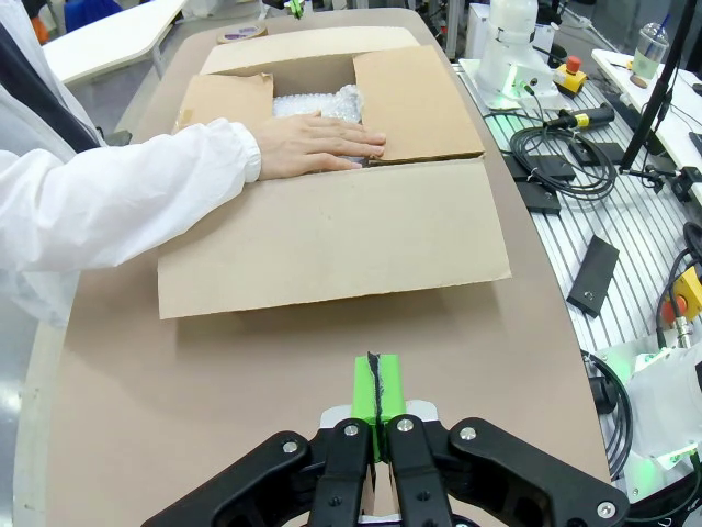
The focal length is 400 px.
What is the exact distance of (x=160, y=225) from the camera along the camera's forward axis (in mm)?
327

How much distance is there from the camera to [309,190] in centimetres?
37.2

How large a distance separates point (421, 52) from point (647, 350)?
0.57 m

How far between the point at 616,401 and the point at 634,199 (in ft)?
1.52

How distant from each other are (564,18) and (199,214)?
4315mm

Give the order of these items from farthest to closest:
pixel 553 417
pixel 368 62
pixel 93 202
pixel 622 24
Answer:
pixel 622 24
pixel 368 62
pixel 553 417
pixel 93 202

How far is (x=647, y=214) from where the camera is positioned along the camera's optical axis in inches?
25.48

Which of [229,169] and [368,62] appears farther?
[368,62]

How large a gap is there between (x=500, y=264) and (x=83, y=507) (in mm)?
484

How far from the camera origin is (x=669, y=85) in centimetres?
46.5

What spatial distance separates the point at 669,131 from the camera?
70.4 cm

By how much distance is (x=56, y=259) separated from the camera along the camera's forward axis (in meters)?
0.30

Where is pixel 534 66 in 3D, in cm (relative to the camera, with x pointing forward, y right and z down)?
(78.0, 43.9, -47.3)

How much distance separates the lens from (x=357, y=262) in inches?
13.05

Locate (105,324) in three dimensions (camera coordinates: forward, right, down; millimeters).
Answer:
(411, -290, 68)

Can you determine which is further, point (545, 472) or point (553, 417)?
point (553, 417)

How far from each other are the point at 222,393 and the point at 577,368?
0.36 meters

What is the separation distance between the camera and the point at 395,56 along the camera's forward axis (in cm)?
50.4

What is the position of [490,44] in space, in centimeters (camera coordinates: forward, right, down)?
(77.3, 32.8, -51.3)

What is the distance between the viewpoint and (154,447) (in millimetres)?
336

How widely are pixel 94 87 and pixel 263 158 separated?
3291mm

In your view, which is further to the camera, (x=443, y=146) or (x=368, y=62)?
(x=368, y=62)

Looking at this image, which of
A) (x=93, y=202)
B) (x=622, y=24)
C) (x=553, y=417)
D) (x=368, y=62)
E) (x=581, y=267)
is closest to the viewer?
(x=93, y=202)
